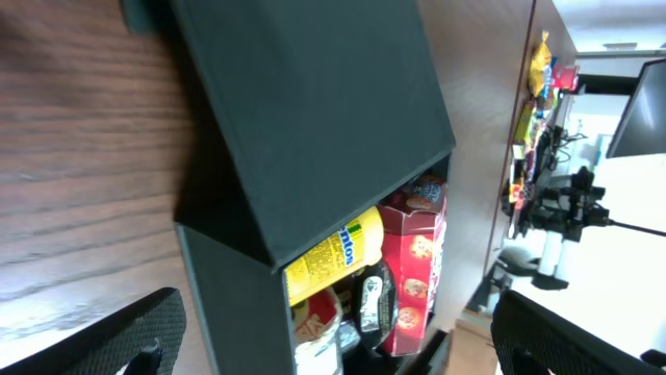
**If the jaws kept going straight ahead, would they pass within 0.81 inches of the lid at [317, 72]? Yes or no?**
No.

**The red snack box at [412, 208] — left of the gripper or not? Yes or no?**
No.

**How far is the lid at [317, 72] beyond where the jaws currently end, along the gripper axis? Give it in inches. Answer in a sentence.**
The along-axis distance from the fingertips to the lid at [317, 72] works out to 4.1 inches.

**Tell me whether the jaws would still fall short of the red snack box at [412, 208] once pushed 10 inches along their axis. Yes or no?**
No.

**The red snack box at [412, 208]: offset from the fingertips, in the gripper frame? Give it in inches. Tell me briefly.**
It's 2.2 inches right, 1.9 inches down and 5.5 inches forward.

